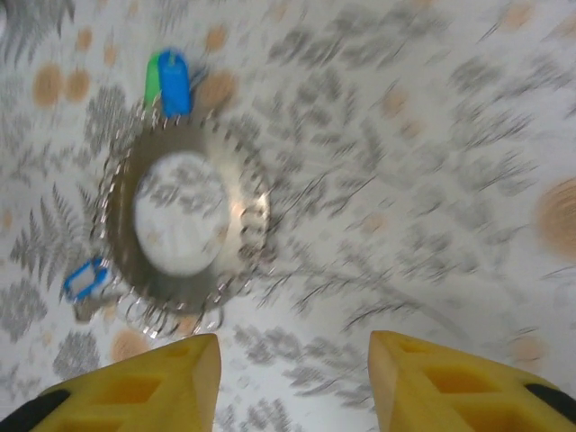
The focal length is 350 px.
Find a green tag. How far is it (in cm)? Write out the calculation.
Pixel: (153, 76)
Edges: (151, 106), (155, 53)
Apparent span = sqrt((155 - 151)**2 + (106 - 53)**2) = 53 px
Actual span ~ 4.0 cm
Distance = focal length * actual span / apparent span = 350 * 4.0 / 53 = 26.4 cm
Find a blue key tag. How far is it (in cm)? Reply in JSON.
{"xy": [85, 283], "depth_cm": 27.8}
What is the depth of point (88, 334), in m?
0.278
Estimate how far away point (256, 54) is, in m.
0.230
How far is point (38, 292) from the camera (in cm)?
30.5
